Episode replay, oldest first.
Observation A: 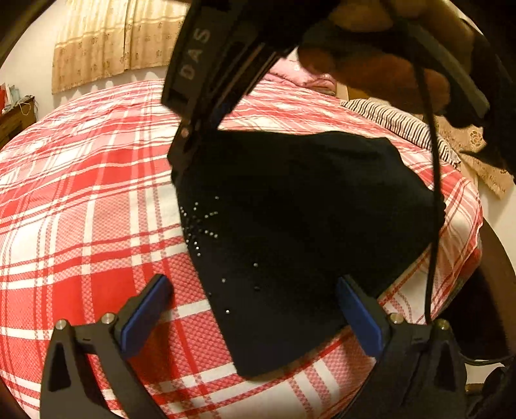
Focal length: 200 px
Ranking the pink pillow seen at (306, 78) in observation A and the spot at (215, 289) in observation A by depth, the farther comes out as the pink pillow seen at (306, 78) in observation A.
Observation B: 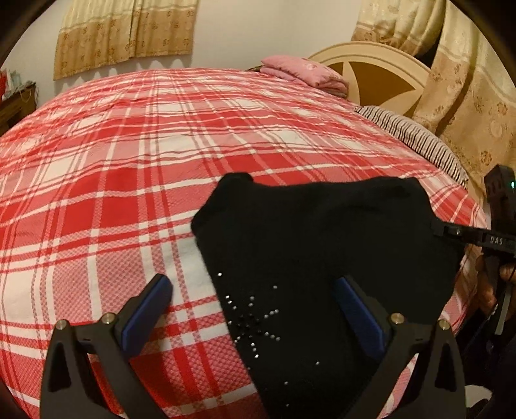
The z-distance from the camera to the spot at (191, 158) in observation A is 5.0 in.
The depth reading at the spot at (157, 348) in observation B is 3.2 in.
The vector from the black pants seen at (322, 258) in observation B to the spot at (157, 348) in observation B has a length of 4.2 in.
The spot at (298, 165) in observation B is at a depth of 8.8 in.
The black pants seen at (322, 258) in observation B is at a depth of 4.2 in.
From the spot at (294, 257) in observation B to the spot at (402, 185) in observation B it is 7.0 in.
